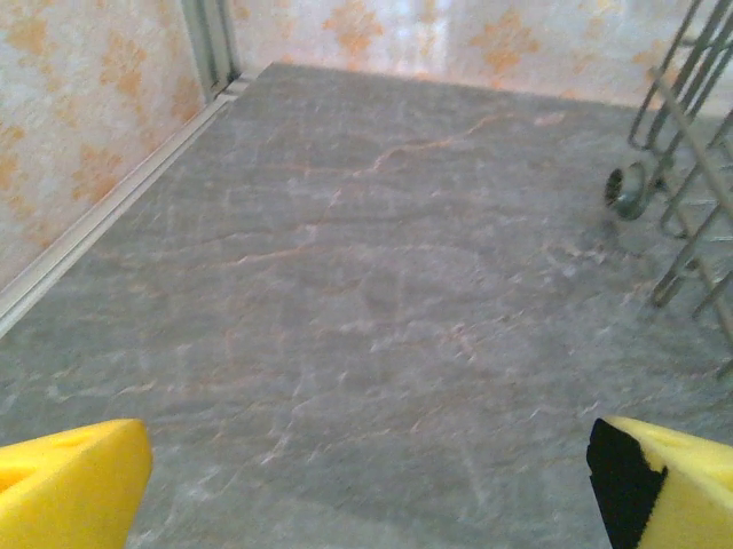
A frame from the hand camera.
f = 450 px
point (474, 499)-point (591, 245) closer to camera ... point (474, 499)
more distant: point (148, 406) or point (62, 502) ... point (148, 406)
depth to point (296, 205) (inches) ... 12
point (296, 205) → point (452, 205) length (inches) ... 4
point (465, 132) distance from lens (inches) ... 15
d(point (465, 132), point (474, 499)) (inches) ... 11
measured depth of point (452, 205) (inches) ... 12
